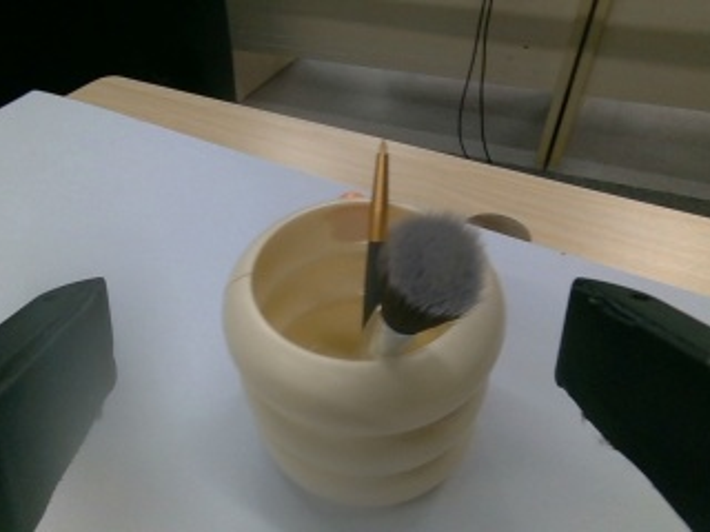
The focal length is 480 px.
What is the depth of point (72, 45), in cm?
103.1
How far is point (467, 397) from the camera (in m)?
0.160
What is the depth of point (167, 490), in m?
0.223
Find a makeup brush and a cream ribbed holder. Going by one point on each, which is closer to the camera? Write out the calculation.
Makeup brush: at (431, 260), depth ≈ 10.9 cm
Cream ribbed holder: at (367, 420), depth ≈ 15.0 cm
Depths: 10.9 < 15.0
Closer to the camera: makeup brush
